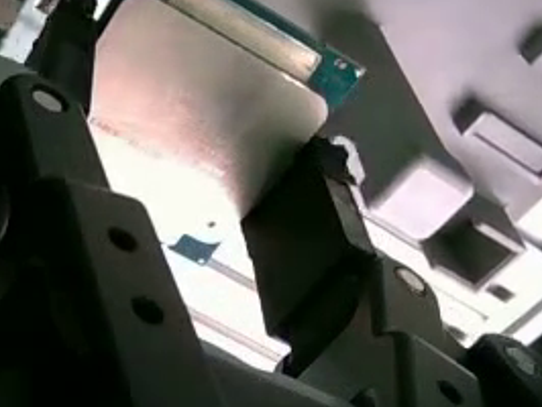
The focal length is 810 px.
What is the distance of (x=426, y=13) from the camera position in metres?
0.41

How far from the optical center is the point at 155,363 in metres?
0.07

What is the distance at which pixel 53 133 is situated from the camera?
99mm

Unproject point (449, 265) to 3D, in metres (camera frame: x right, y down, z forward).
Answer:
(0.093, 0.033, 0.459)

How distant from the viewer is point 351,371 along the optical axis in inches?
4.27

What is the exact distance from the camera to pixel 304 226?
0.473 feet

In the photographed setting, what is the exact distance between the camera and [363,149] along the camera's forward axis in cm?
32.6

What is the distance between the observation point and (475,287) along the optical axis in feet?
1.50

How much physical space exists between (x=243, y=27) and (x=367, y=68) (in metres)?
0.24

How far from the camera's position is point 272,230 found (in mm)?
152

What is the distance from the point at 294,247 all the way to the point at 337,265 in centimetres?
1.4

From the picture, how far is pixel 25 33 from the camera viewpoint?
0.714 feet

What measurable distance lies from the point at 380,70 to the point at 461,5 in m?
0.07

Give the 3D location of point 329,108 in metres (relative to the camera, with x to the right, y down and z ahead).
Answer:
(0.010, -0.017, 0.147)

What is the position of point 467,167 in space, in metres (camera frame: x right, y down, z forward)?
(0.104, -0.020, 0.463)
